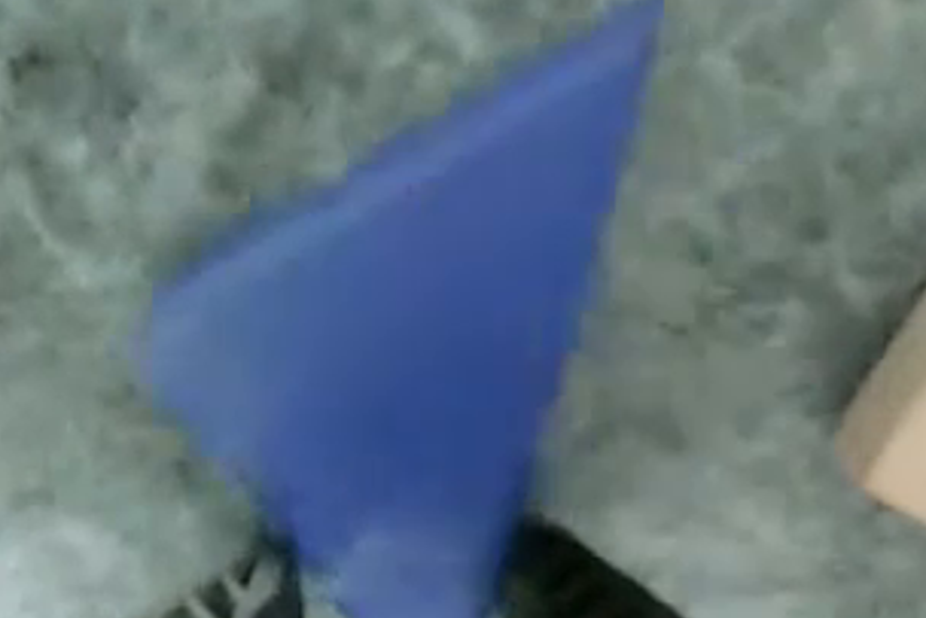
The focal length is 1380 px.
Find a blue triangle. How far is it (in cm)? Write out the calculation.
Position in the image: (367, 348)
Opposite edges: (209, 259), (562, 363)
Apparent span = √((562 - 209)² + (363 - 259)²) = 368 px
True span ≈ 2.8 cm
Depth = focal length × true span / apparent span = 1380 × 2.8 / 368 = 10.5 cm
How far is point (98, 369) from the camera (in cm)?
11.2
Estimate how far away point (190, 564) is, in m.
0.120
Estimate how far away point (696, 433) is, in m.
0.115
